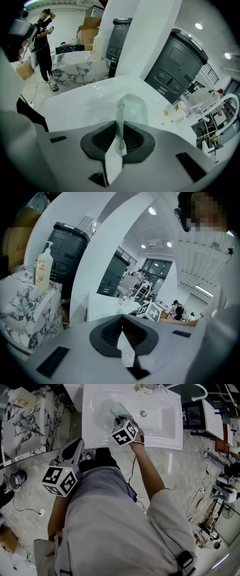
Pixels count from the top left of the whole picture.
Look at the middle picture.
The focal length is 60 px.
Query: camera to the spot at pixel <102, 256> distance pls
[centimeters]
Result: Estimated at 40 cm.
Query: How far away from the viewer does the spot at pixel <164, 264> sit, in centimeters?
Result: 472 cm or so.
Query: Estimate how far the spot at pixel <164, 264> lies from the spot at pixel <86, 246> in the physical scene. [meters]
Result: I'd say 6.67 m.
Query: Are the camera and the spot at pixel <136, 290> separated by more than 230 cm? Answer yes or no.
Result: Yes.
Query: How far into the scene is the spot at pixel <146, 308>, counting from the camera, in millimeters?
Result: Roughly 191 mm.
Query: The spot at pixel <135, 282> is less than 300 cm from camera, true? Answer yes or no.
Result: Yes.
